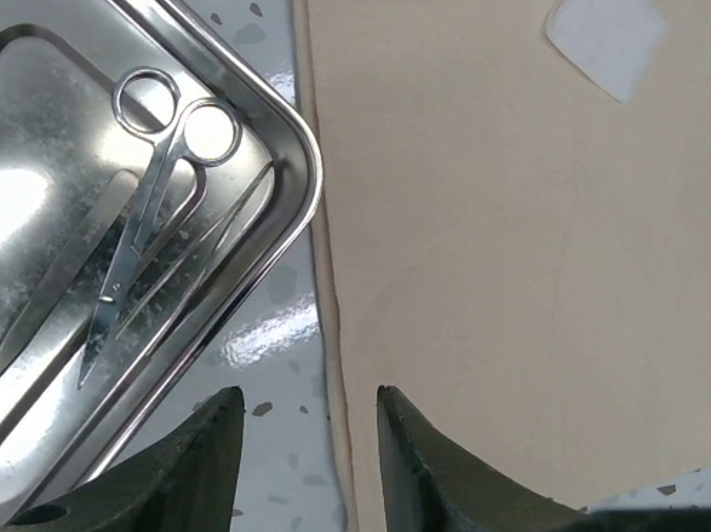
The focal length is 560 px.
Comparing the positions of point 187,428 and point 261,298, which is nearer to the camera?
point 187,428

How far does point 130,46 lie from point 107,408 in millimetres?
153

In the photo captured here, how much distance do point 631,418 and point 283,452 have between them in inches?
8.84

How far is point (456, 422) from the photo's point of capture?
0.301m

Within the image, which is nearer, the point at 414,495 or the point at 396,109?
the point at 414,495

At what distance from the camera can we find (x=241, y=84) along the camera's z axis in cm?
21.1

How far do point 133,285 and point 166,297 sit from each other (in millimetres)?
15

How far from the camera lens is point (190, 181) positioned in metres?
0.238

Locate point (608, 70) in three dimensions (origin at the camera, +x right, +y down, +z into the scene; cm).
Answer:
(13.3, -10.3, 30.1)

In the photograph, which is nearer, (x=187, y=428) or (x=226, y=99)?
(x=187, y=428)

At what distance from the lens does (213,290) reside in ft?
0.813

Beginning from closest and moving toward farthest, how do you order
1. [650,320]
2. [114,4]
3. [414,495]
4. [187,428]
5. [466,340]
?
[414,495]
[187,428]
[114,4]
[466,340]
[650,320]

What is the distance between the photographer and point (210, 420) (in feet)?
0.371

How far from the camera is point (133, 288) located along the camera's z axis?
23.6 cm

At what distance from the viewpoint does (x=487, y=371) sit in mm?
303

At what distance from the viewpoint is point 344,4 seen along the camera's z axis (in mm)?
246

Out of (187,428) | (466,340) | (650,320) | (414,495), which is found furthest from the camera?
(650,320)

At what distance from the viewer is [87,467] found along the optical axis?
224mm

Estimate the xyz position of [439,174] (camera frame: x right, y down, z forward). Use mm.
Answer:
(40, -44, 275)

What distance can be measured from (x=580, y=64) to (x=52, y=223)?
264 millimetres

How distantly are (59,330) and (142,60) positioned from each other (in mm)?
116

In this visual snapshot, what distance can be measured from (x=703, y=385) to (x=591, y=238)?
0.481 ft

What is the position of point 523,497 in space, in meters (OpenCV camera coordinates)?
(0.023, 0.032, 0.076)
